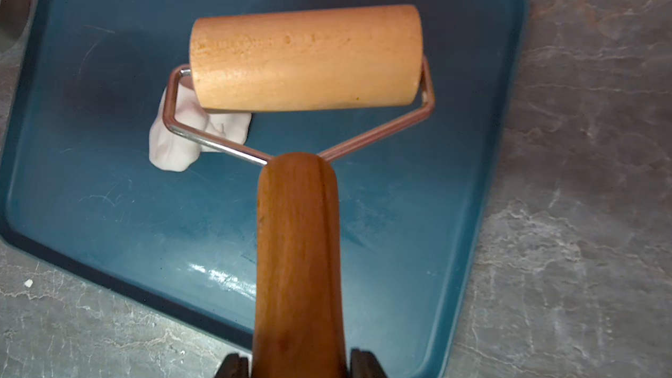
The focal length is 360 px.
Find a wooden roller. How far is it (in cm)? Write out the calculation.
Pixel: (320, 59)
Endpoints: (190, 66), (422, 54)
Size in pixels = sqrt((422 - 190)^2 + (66 - 54)^2) = 232 px
True size: about 9.3 cm
Depth = focal length * true size / size in pixels = 360 * 9.3 / 232 = 14.4 cm
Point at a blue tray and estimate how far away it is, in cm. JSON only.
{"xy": [155, 234], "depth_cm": 27.8}
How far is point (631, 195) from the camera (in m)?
0.20
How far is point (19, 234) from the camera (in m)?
0.32
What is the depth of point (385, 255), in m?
0.23
